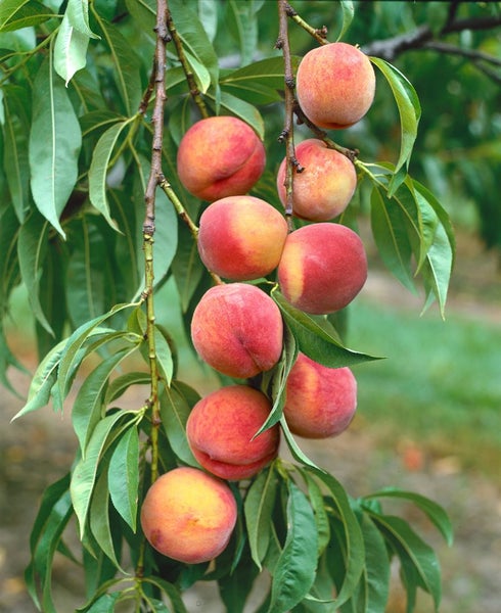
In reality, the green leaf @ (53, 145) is four centimetres wide.
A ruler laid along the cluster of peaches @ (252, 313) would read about thirty-eight centimetres.
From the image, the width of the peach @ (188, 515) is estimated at seven centimetres.
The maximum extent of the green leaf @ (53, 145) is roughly fourteen centimetres.
